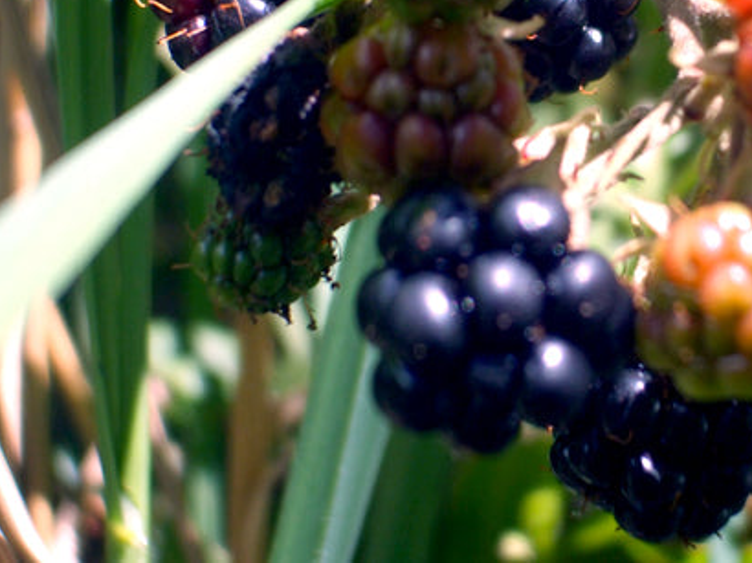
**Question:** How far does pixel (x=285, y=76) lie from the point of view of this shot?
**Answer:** 12.2 cm

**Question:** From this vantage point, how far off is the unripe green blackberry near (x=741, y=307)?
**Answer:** 10.3 cm

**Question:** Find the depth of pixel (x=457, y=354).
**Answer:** 10.5 cm

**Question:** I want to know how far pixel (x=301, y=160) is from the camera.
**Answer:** 12.4 cm

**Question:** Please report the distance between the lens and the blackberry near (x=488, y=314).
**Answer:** 10.5 cm

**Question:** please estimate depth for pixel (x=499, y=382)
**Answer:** 10.5 cm

